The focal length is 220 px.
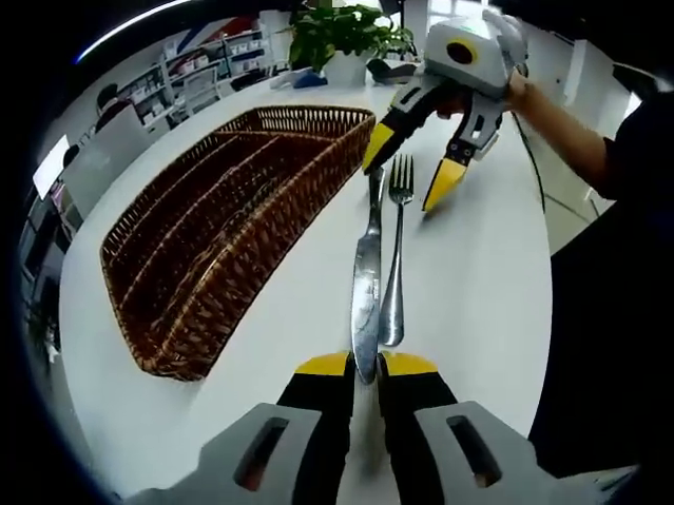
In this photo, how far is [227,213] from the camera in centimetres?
20.8

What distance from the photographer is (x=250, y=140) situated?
0.256m

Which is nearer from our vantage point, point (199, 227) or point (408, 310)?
point (408, 310)

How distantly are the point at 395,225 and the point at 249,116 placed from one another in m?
0.333

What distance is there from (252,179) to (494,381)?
0.934 feet

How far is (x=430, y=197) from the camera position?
0.535 ft

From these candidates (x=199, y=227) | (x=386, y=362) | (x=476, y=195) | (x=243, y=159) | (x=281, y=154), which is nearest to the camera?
(x=386, y=362)

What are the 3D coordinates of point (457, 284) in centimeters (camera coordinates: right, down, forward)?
(9.3, 2.4, 15.4)

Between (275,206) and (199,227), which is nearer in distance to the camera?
(275,206)

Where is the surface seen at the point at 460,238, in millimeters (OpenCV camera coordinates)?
(110, -13, 179)

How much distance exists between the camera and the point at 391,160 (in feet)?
0.847

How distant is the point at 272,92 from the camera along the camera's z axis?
61.4 cm

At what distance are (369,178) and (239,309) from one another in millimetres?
183

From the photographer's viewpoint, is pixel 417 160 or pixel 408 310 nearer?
pixel 408 310

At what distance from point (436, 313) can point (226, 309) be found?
5.84 inches

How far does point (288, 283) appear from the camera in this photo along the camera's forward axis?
171mm

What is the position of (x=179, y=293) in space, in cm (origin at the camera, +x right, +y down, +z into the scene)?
(-14.8, 3.6, 16.8)

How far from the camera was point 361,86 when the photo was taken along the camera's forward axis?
53.6 centimetres

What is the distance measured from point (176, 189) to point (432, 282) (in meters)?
0.291

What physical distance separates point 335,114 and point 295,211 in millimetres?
187

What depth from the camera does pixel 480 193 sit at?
0.214 m

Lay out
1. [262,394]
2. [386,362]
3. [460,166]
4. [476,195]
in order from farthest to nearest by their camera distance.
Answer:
1. [476,195]
2. [460,166]
3. [262,394]
4. [386,362]

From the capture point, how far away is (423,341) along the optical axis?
5.24 inches
